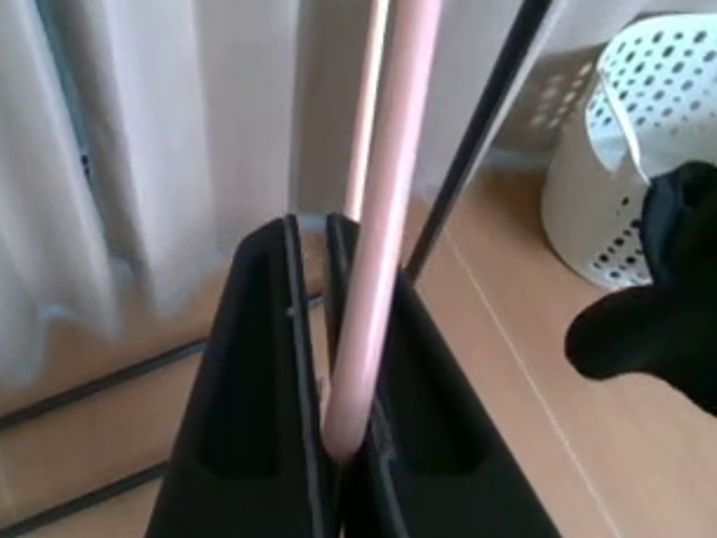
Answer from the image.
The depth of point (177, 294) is 1.266 m.
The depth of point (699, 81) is 1.407 m.
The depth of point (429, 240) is 1.028 m.
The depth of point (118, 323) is 1.241 m.
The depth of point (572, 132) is 1.271 m.
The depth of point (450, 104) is 1.235 m.
